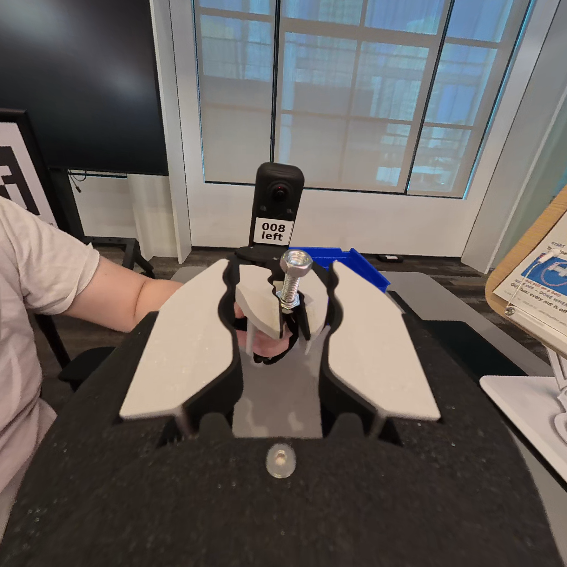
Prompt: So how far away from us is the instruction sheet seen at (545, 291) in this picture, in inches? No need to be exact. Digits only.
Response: 13

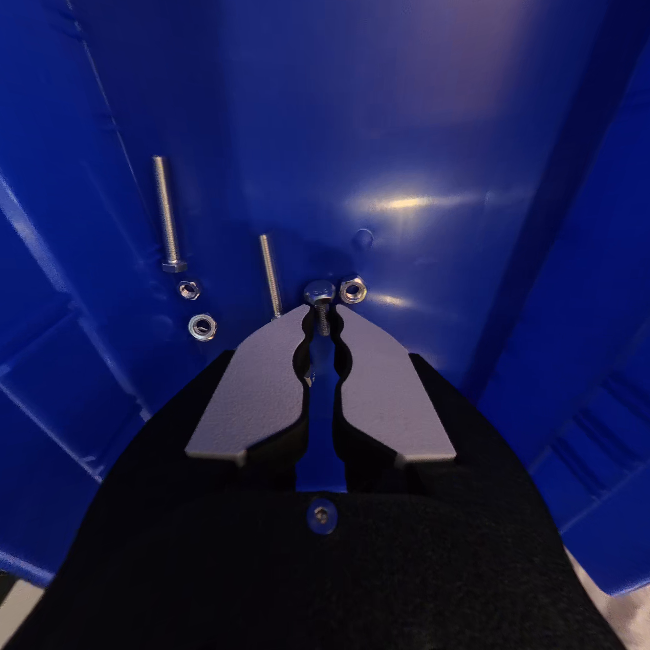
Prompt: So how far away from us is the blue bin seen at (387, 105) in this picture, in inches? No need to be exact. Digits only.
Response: 4

